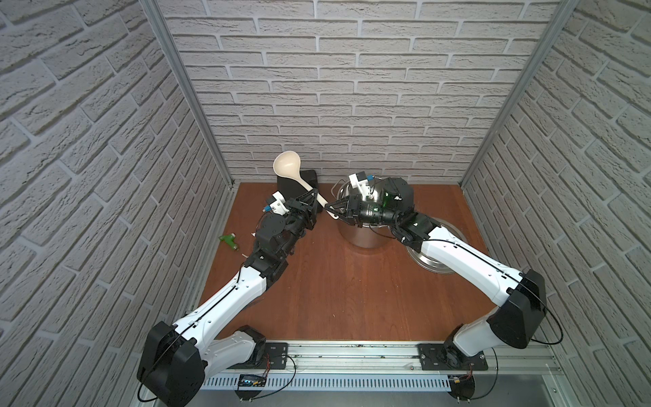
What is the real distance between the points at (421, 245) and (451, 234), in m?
0.067
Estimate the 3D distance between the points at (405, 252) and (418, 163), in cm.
45.7
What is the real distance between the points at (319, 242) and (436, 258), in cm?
55.9
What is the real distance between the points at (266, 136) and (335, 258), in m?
0.601
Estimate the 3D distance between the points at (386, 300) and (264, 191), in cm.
74.1
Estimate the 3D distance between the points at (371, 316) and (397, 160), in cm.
70.2
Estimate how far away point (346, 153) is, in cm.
113.5
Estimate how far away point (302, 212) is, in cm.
62.8
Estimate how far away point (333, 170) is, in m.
1.219
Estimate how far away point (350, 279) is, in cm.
91.6
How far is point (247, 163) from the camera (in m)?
1.184
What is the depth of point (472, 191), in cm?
121.4
